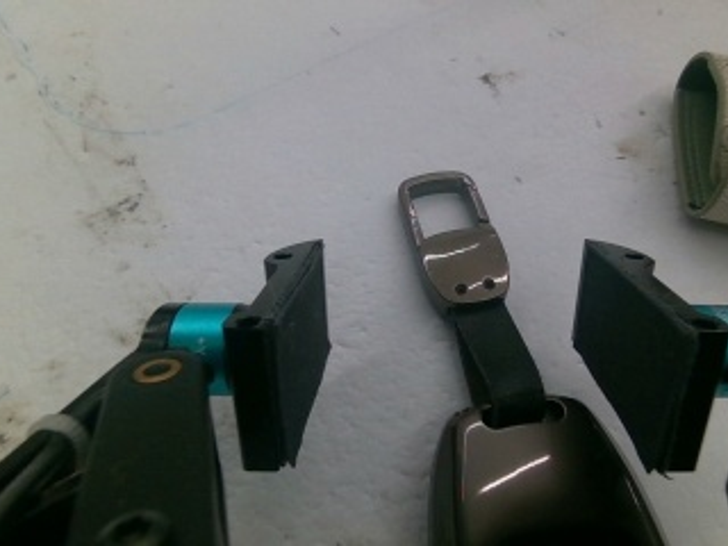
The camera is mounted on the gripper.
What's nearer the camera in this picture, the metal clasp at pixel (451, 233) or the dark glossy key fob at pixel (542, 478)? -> the dark glossy key fob
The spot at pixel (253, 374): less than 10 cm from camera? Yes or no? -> yes
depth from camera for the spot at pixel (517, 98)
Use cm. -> around 15.8 cm
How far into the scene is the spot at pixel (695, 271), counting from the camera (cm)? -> around 12.3 cm
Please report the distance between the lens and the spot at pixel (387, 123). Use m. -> around 0.153 m
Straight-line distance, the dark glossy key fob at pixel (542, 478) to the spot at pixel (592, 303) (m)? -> around 0.034 m
